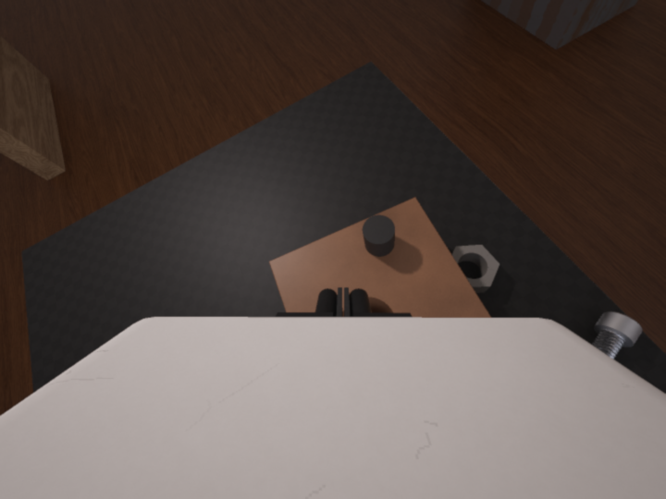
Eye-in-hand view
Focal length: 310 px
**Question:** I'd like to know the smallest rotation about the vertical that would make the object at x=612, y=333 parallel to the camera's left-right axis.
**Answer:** 47 degrees

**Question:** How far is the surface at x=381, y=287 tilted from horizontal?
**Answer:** 0 degrees

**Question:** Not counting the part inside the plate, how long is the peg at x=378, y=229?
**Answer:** 24 mm

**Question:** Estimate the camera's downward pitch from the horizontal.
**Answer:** 65 degrees

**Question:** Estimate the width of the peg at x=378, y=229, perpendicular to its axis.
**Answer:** 23 mm

